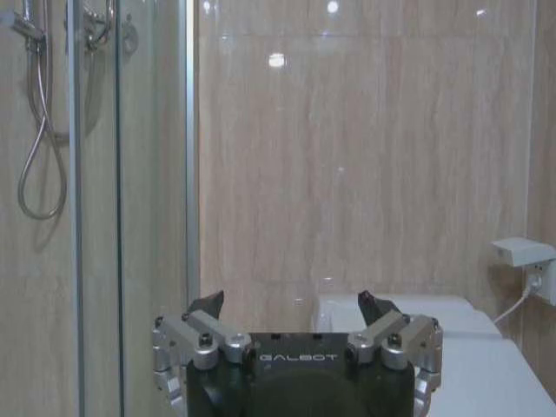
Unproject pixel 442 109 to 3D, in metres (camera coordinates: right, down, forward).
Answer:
(0.515, -0.240, 0.885)

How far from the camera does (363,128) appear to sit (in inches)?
34.98

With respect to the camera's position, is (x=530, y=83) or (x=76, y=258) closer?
(x=76, y=258)

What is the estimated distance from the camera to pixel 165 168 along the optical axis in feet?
2.369

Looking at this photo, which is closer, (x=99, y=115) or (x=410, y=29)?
(x=99, y=115)

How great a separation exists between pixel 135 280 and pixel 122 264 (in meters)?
0.067

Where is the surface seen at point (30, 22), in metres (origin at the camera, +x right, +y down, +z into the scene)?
(-0.735, -0.421, 0.845)

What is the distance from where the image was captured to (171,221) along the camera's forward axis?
753 mm

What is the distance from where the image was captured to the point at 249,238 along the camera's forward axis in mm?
865

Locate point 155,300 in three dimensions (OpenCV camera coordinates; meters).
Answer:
(-0.291, 0.157, 0.668)

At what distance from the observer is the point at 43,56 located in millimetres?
860

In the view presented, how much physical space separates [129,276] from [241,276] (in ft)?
1.224

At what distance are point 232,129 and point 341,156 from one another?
13.60 inches

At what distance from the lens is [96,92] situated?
1.529 feet

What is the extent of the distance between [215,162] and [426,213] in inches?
26.12

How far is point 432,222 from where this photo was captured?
0.872 m

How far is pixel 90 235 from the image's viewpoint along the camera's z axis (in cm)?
43.2

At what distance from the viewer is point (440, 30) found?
895mm

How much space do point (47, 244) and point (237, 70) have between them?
2.365 ft

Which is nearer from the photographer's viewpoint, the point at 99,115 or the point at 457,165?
the point at 99,115

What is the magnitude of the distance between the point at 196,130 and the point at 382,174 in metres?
0.580
